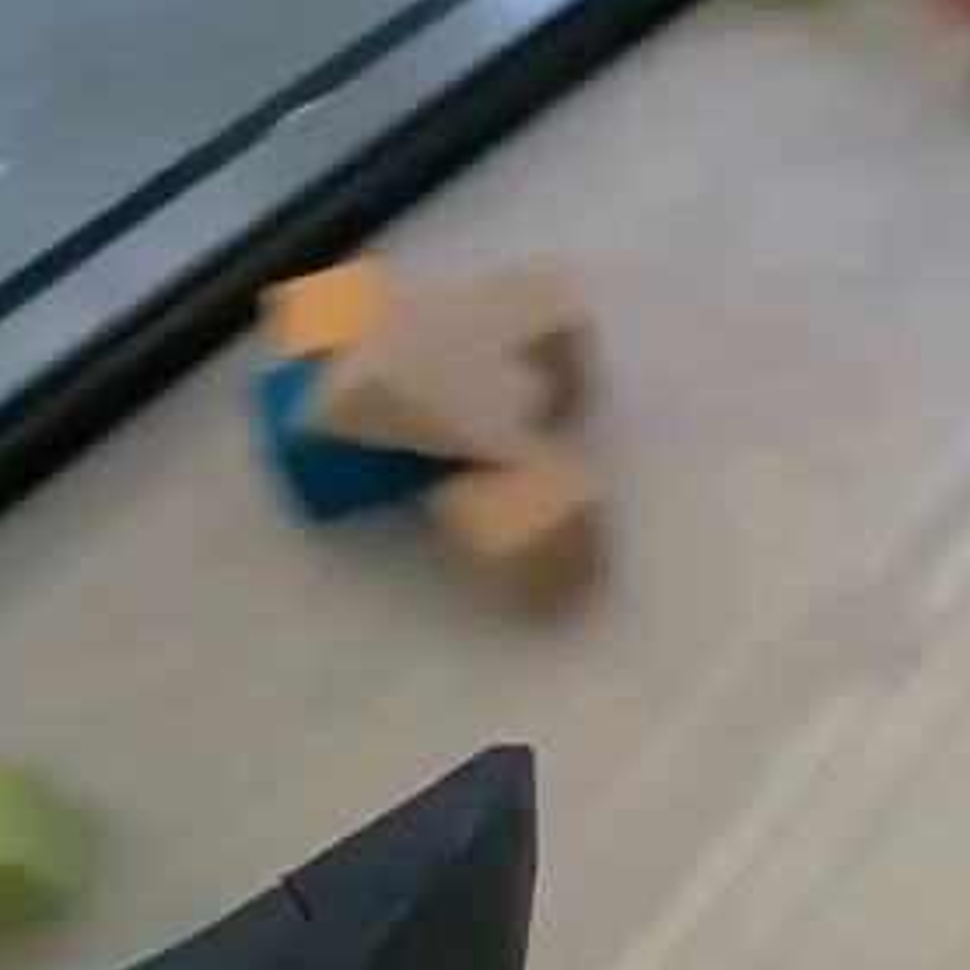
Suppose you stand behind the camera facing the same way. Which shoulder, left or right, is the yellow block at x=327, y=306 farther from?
right
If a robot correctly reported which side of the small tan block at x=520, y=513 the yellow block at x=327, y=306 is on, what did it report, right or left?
left
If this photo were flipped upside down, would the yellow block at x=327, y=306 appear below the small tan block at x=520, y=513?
yes
